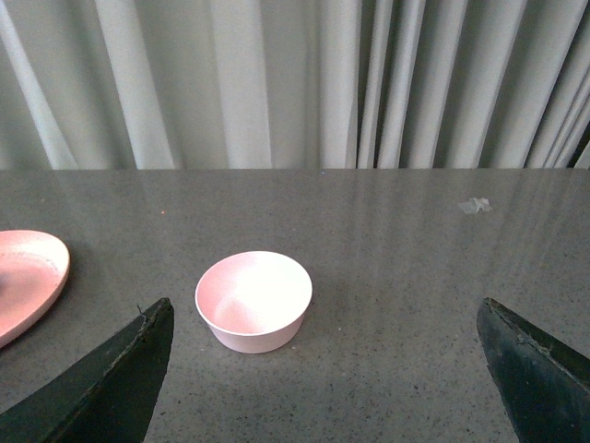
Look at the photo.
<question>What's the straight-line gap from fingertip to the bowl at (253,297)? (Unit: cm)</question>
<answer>34.6 cm</answer>
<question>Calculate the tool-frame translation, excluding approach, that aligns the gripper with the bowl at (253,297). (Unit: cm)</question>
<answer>left: 5.9 cm, then down: 22.2 cm</answer>
